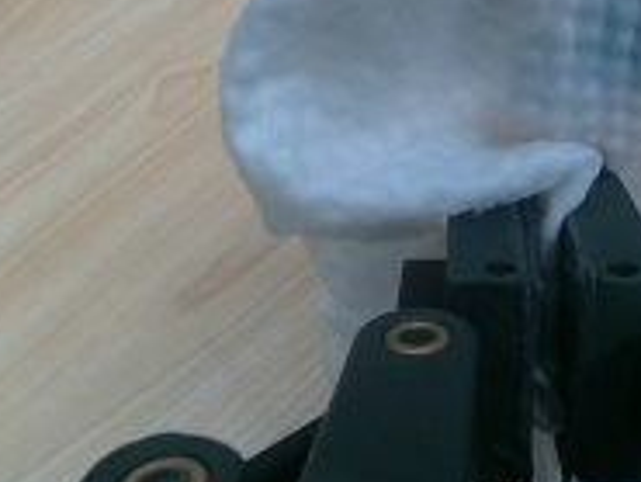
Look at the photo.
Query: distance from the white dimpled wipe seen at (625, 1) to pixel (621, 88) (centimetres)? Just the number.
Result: 1.1
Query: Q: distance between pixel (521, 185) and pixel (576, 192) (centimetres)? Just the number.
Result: 0.7
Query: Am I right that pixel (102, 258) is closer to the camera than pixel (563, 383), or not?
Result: no
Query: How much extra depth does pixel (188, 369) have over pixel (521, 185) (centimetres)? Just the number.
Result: 9.9
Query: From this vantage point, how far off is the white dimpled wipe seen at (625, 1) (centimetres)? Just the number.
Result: 8.3
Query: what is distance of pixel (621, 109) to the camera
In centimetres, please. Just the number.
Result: 9.2
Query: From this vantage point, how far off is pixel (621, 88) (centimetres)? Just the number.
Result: 9.0
